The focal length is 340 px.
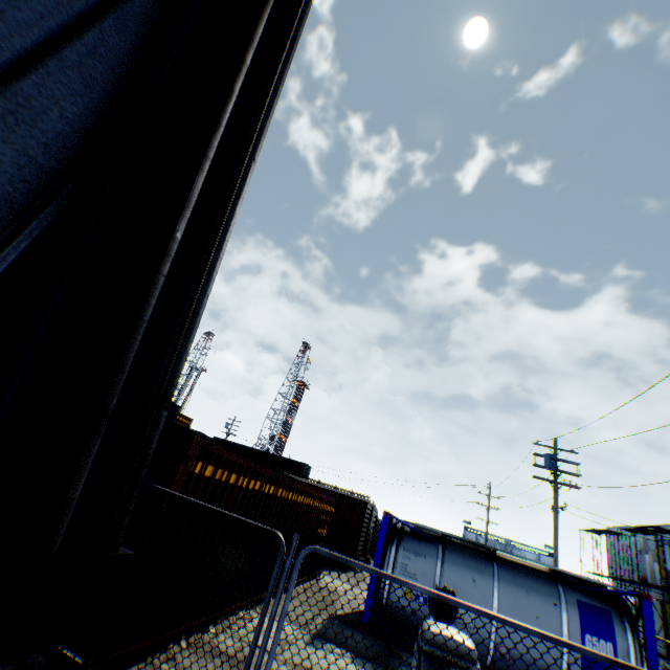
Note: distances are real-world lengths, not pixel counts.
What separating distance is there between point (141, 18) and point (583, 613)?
533 inches

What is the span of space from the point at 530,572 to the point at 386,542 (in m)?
4.03

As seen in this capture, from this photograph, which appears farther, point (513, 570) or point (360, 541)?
point (360, 541)

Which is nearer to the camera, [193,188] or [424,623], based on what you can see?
[193,188]

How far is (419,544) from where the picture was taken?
10.2 meters

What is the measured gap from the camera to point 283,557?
3.79 meters

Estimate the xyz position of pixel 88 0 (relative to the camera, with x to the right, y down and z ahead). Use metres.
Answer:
(-1.22, -1.65, 1.65)

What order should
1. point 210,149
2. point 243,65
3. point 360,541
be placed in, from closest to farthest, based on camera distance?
point 210,149
point 243,65
point 360,541

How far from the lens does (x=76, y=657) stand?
3.96 metres

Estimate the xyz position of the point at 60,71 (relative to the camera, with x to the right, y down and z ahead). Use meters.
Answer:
(-1.30, -1.25, 1.59)

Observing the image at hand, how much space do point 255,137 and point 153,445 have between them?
87.6 inches

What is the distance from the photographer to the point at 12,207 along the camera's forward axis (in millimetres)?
1499

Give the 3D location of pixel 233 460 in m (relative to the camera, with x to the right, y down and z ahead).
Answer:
(-1.88, 2.33, 6.25)

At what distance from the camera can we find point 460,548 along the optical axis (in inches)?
397

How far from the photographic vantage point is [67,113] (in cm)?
164

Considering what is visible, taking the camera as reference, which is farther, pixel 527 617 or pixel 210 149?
pixel 527 617

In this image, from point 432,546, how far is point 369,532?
14682mm

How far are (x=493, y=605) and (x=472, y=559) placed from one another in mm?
1085

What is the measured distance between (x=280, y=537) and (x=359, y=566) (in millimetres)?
958

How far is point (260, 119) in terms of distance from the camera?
2475mm

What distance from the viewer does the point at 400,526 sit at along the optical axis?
10750 millimetres

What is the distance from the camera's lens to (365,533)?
2148cm

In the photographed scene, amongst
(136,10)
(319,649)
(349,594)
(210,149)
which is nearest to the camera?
(136,10)
